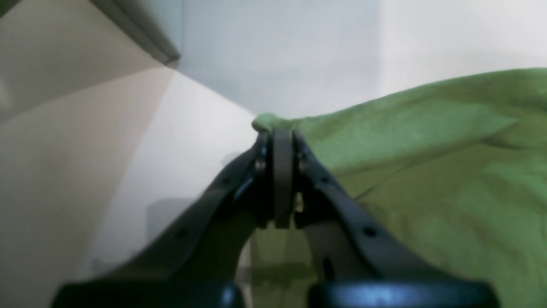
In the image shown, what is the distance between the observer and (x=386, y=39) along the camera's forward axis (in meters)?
0.200

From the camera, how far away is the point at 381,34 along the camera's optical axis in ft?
0.658

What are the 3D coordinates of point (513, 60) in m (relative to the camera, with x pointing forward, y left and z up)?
(0.191, -0.198, 0.080)

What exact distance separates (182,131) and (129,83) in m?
0.067

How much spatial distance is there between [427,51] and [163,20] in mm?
214

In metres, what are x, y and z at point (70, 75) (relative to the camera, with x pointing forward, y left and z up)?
(0.208, 0.189, 0.074)

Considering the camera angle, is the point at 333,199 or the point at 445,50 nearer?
the point at 333,199

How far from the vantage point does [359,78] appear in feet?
0.652

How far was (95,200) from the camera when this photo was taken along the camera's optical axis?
20.1cm

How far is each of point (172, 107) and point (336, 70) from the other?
147 millimetres

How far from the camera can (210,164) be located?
0.657 ft

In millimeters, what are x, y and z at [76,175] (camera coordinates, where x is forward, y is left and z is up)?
(203, 178, -17)

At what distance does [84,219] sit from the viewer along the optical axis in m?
0.200

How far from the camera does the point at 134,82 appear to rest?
20.8 cm

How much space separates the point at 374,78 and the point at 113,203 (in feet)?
0.819

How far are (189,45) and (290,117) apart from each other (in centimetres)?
11.3

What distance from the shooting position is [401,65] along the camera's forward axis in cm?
19.7

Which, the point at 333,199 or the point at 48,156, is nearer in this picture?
the point at 333,199

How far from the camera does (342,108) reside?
19.8 centimetres

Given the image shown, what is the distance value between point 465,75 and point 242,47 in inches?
7.51
